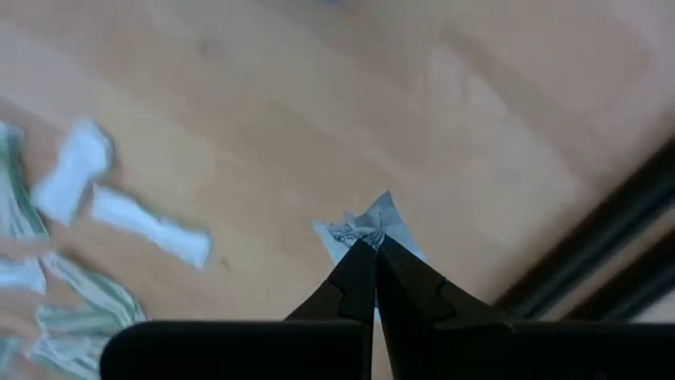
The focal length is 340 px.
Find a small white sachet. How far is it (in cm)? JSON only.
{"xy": [118, 211], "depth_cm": 24.8}
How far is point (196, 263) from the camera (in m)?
0.262
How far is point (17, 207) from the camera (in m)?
0.252
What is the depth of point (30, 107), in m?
0.224
